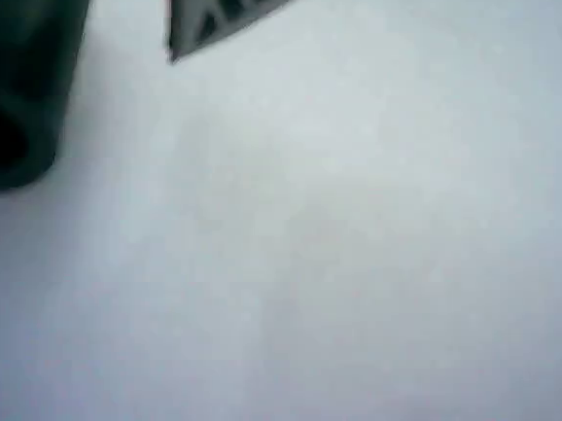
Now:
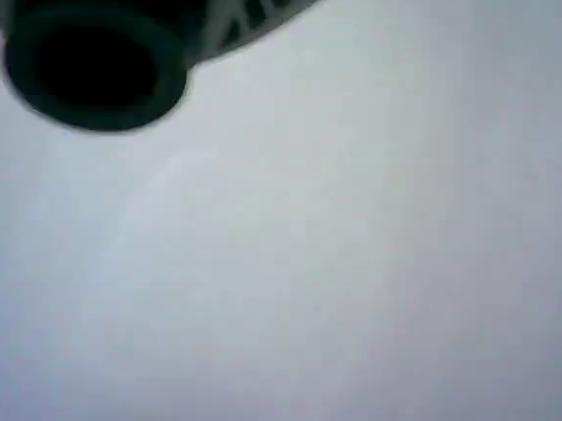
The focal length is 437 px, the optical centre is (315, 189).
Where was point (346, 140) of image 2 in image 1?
[494, 145]
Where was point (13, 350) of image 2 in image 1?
[41, 377]
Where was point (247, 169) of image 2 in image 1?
[330, 187]
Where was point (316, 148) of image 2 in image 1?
[442, 157]
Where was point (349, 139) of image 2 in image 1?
[499, 144]
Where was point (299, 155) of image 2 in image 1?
[414, 167]
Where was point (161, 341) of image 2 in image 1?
[218, 373]
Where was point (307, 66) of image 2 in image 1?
[445, 25]
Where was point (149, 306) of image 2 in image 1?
[199, 340]
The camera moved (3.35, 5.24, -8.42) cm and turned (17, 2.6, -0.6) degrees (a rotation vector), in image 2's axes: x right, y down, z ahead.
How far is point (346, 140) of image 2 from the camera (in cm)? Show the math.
In image 1: (494, 145)
Lens distortion: small
With the camera's turn undone = (494, 145) rotated by (-17, -2.6, 0.6) degrees = (473, 277)
Shift in y = 277 - 140 = 137 px
Pixels from centre = 277 - 189 = 88 px
Depth = (focal length * move down - pixels from centre * move ahead) / shift = (437 * 5.24 - 88 * (-8.42)) / 137 = (2289.88 - (-740.96)) / 137 = 3030.84 / 137 = 22.1 cm
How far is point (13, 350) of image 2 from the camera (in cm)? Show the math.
In image 1: (41, 377)
Lens distortion: small
With the camera's turn undone = (41, 377) rotated by (-17, -2.6, 0.6) degrees = (-52, 566)
Shift in y = 566 - 350 = 216 px
Pixels from centre = 566 - 189 = 377 px
Depth = (focal length * move down - pixels from centre * move ahead) / shift = (437 * 5.24 - 377 * (-8.42)) / 216 = (2289.88 - (-3174.34)) / 216 = 5464.22 / 216 = 25.3 cm
